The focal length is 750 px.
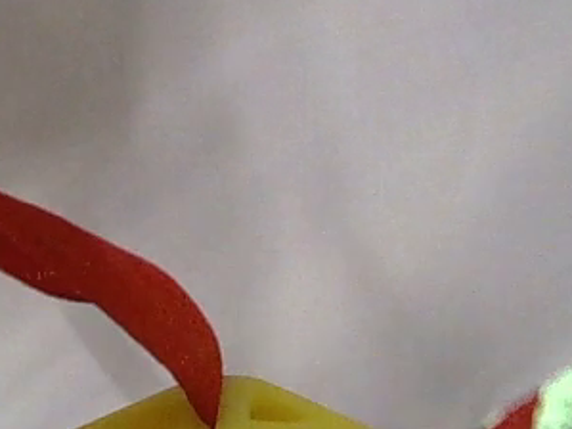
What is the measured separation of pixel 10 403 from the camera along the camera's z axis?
0.140 metres

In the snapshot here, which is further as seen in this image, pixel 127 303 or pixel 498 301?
pixel 498 301

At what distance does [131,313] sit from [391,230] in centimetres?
9.6

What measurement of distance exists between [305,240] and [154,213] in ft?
0.123

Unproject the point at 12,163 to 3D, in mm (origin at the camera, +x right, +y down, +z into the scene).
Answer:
(-43, -8, 114)

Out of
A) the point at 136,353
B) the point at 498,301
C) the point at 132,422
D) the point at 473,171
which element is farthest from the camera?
the point at 498,301

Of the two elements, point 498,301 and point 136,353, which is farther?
point 498,301

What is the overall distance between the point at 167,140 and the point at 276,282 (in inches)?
1.86

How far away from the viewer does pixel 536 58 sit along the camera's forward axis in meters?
0.162

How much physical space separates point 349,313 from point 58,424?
0.233ft

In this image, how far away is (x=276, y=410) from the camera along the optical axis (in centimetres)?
8.4

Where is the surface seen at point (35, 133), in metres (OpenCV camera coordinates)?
(-0.040, -0.013, 0.114)

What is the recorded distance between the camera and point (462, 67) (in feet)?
0.504

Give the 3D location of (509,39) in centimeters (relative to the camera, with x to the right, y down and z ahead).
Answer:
(4.5, -3.6, 15.5)

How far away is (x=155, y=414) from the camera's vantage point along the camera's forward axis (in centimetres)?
8.3

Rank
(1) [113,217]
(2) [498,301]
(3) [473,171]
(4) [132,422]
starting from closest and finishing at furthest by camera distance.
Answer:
1. (4) [132,422]
2. (1) [113,217]
3. (3) [473,171]
4. (2) [498,301]

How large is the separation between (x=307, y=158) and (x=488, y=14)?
1.79 inches

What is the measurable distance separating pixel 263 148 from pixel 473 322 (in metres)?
0.102

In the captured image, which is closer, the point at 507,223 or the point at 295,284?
the point at 295,284

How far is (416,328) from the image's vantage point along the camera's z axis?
0.203m

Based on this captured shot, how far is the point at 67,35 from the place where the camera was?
109 millimetres

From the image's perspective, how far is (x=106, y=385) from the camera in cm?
15.3

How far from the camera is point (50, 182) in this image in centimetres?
11.9
